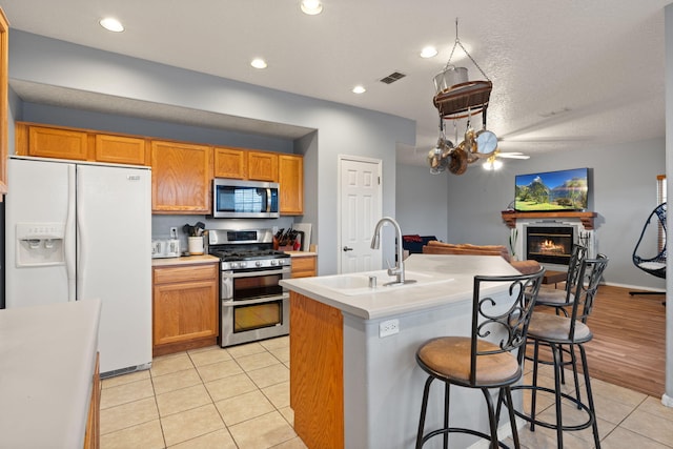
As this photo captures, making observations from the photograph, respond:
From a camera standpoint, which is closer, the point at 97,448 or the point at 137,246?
the point at 97,448

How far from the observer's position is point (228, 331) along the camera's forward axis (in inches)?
137

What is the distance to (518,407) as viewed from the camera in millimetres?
2125

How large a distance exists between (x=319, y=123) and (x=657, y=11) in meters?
3.02

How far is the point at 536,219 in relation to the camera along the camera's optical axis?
7469mm

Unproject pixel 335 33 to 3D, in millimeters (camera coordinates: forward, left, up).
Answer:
(2703, 4, 1524)

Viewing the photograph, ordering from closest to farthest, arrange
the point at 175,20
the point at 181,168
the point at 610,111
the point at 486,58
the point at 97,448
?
the point at 97,448 → the point at 175,20 → the point at 486,58 → the point at 181,168 → the point at 610,111

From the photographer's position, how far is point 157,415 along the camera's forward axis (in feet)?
7.48

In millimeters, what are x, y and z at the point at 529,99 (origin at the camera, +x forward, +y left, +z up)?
(4117, -2341, 1518)

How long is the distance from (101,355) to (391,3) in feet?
11.5

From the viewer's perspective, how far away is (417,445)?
1.45m

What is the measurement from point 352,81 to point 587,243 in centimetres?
585

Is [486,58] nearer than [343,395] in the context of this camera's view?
No

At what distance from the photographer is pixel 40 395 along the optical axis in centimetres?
72

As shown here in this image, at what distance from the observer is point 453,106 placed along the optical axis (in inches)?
101

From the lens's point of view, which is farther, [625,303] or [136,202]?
[625,303]

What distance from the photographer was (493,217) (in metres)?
8.34

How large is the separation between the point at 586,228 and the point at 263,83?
6582mm

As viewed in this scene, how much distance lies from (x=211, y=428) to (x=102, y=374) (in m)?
1.33

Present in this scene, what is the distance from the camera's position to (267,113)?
3750 mm

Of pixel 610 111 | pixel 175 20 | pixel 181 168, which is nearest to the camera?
pixel 175 20

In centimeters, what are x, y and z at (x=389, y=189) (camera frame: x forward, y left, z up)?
(473, -74, 48)

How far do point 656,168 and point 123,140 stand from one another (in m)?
8.10
